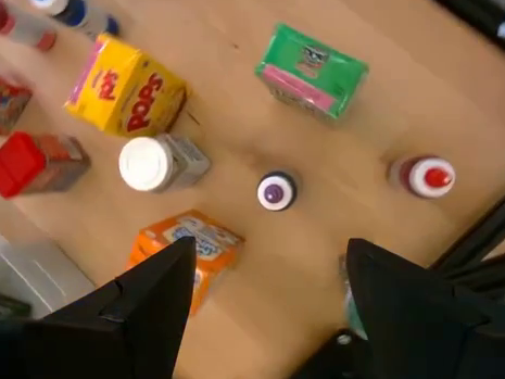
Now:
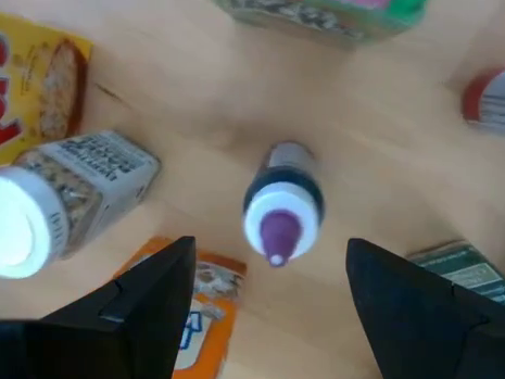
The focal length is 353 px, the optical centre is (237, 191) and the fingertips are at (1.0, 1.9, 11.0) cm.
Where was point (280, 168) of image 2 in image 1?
[280, 171]
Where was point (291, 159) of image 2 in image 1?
[287, 171]
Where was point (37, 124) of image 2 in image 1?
[155, 123]
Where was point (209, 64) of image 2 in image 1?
[253, 118]
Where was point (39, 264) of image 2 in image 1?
[155, 185]
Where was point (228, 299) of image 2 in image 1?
[232, 248]
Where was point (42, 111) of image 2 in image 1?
[160, 118]
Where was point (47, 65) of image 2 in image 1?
[171, 96]
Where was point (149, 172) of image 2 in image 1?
[206, 166]
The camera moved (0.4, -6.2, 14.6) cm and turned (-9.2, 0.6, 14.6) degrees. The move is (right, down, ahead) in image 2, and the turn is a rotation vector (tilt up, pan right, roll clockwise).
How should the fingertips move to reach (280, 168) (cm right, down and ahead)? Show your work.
In image 1: (280, 171)
Lens distortion: small
Corrected for the turn = (280, 171) rotated by (9.2, -0.6, -14.6) degrees = (263, 104)
Shift in y = 104 − 168 = -64 px
Pixels from centre = 104 − 191 = -87 px
Depth = (focal length × move down − pixels from centre × move ahead) ÷ shift = (353 × (-6.2) − (-87) × 14.6) ÷ (-64) = (-2188.6 − (-1270.2)) ÷ (-64) = -918.4 ÷ (-64) = 14.3 cm
Right of the camera = (x − centre x) × depth ÷ focal length = (280 − 237) × 14.3 ÷ 353 = 1.7 cm
Down from the camera = (y − centre y) × depth ÷ focal length = (168 − 191) × 14.3 ÷ 353 = -0.9 cm
From the fingertips = (right, down, depth) − fingertips = (1.7, -0.9, 14.3) − (1.0, 1.9, 11.0) = (0.7, -2.8, 3.3) cm
Between the fingers? no
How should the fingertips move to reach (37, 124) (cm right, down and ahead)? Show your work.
In image 1: (155, 123)
Lens distortion: small
Corrected for the turn = (155, 123) rotated by (9.2, -0.6, -14.6) degrees = (125, 87)
Shift in x = 125 − 37 = 88 px
Pixels from centre = 125 − 237 = -112 px
Depth = (focal length × move right − pixels from centre × move ahead) ÷ shift = (353 × 0.4 − (-112) × 14.6) ÷ 88 = (141.2 − (-1635.2)) ÷ 88 = 1776.4 ÷ 88 = 20.2 cm
Right of the camera ≈ -11.6 cm
Down from the camera ≈ -3.9 cm
From the fingertips = (right, down, depth) − fingertips = (-11.6, -3.9, 20.2) − (1.0, 1.9, 11.0) = (-12.6, -5.8, 9.2) cm
Between the fingers? no
